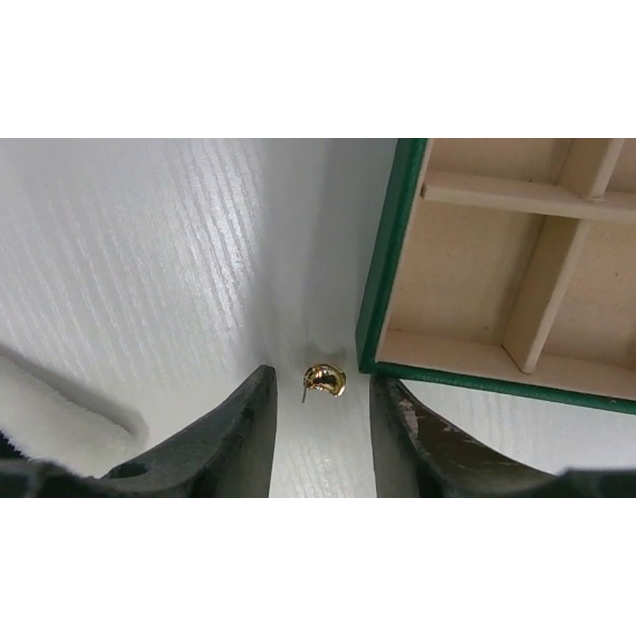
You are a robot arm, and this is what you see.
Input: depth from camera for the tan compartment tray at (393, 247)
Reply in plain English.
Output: Depth: 11.1 cm.
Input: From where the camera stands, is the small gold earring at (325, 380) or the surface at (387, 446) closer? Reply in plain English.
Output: The surface at (387, 446) is closer to the camera.
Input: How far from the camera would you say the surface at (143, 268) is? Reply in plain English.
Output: Roughly 13.9 cm.
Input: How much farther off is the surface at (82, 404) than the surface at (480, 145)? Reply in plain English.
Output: Approximately 4.3 cm.
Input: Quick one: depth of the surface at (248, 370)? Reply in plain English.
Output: Around 15.2 cm.
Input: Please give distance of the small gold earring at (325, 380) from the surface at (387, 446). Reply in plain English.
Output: approx 5.1 cm
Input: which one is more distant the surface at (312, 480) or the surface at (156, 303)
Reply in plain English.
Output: I'd go with the surface at (312, 480).
